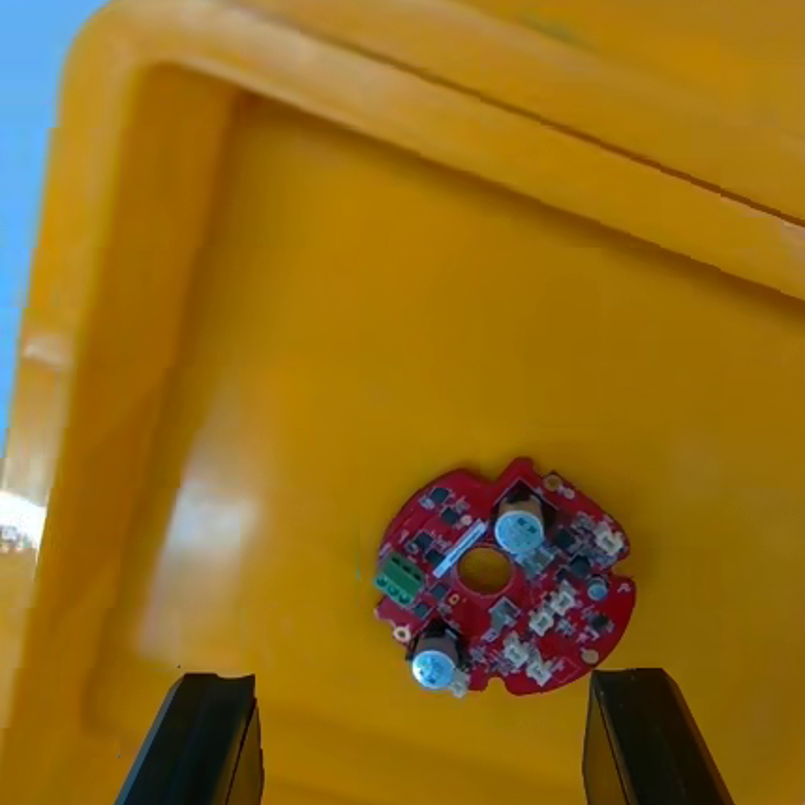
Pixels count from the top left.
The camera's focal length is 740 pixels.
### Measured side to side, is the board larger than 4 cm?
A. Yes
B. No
A

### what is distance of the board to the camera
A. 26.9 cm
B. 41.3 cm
A

